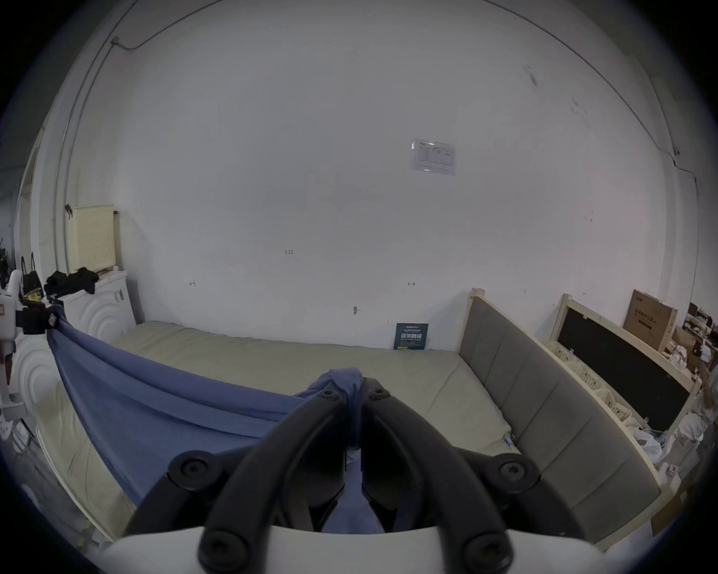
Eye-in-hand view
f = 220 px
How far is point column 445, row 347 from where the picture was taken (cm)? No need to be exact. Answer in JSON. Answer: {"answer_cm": 120}
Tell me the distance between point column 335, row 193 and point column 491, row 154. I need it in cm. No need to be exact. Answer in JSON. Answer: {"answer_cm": 84}
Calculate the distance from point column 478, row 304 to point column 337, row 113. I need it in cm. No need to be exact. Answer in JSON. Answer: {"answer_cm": 114}
